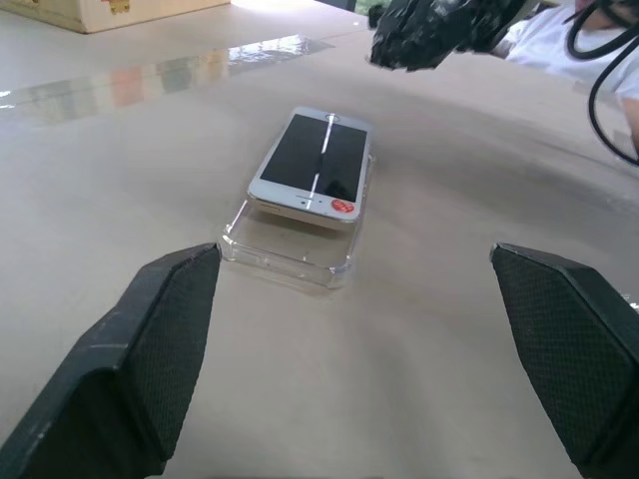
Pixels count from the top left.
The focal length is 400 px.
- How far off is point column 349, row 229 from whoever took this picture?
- Estimated at 21 cm.
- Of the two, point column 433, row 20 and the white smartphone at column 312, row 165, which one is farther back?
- The white smartphone at column 312, row 165, by depth.
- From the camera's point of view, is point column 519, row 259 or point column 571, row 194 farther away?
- My answer is point column 571, row 194.
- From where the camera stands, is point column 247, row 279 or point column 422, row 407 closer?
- It's point column 422, row 407.
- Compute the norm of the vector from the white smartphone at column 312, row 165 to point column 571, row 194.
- Looks like 21 cm.
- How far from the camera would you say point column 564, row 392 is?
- That's 7 cm.
